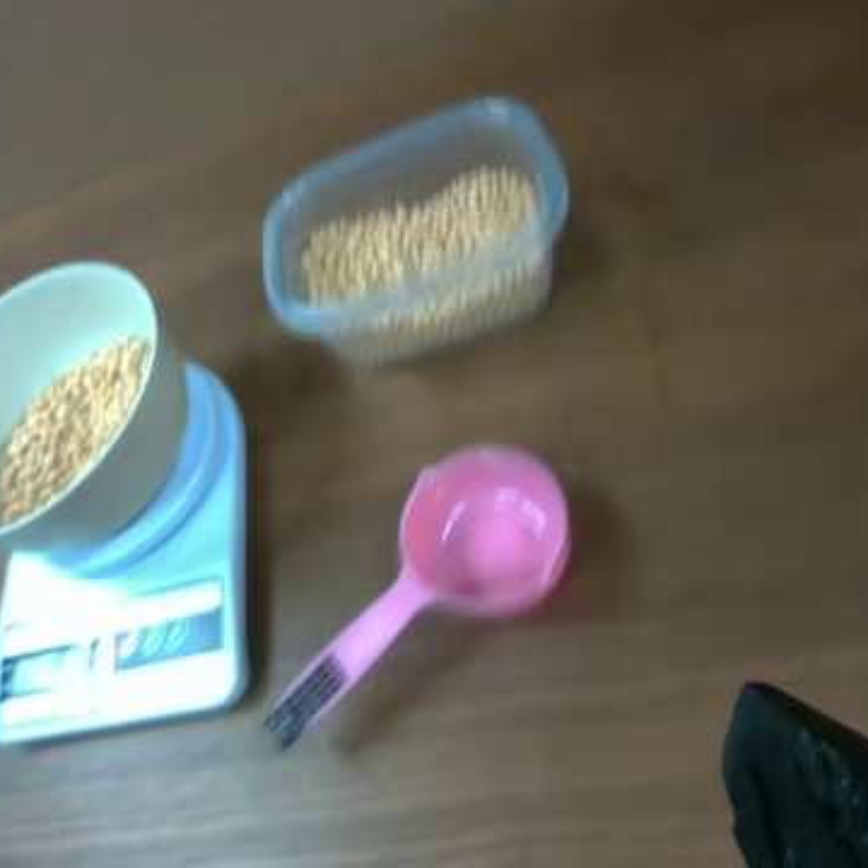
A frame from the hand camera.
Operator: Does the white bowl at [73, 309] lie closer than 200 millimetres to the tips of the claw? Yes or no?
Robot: No
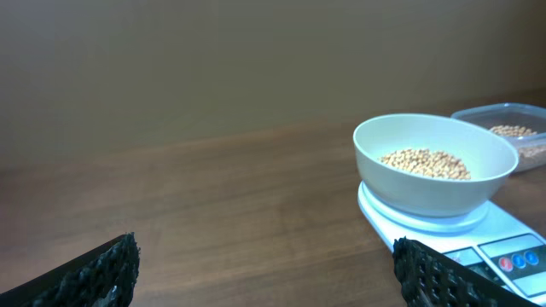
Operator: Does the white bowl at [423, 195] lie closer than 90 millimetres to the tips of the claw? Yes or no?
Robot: No
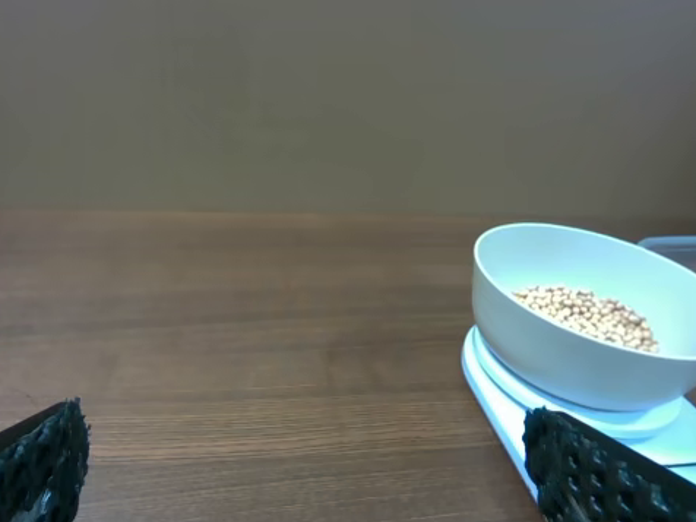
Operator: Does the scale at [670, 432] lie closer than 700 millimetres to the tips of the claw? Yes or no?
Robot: Yes
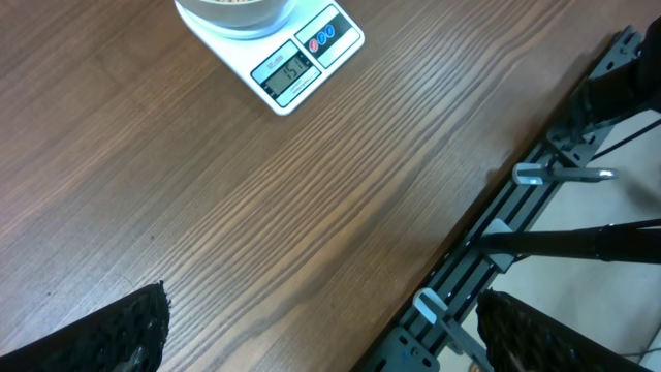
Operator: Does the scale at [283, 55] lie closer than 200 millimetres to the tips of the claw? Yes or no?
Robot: No
